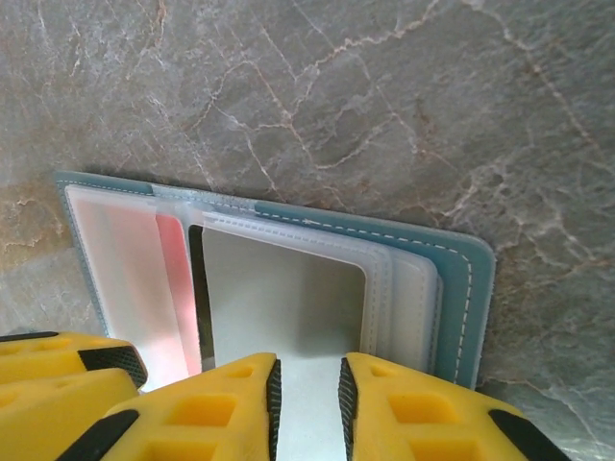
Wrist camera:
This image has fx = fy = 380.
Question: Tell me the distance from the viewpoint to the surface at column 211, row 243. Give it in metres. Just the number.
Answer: 0.106

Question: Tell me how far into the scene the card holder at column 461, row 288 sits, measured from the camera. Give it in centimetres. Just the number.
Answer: 7.6

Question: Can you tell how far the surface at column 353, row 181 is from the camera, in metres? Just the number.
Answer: 0.084

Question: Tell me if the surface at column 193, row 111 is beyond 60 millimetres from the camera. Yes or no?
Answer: Yes

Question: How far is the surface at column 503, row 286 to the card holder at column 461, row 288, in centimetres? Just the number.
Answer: 0.8

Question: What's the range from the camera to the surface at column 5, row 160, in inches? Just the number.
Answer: 7.3

